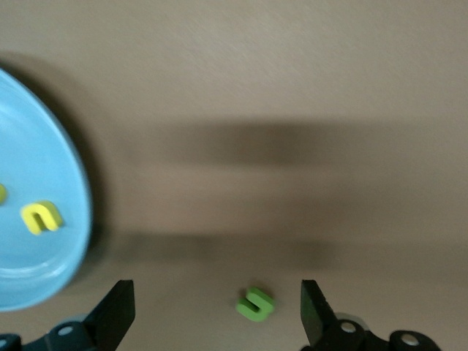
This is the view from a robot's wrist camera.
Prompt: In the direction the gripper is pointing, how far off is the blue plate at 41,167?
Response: About 47 millimetres along the axis.

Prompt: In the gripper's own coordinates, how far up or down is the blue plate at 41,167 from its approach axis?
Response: It's 66 millimetres up.

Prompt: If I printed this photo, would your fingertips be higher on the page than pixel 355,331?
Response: Yes.

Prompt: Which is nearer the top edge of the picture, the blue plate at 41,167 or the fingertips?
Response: The blue plate at 41,167 is closer to the top edge than the fingertips.

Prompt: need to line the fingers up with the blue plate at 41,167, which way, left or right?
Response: Looks like left.

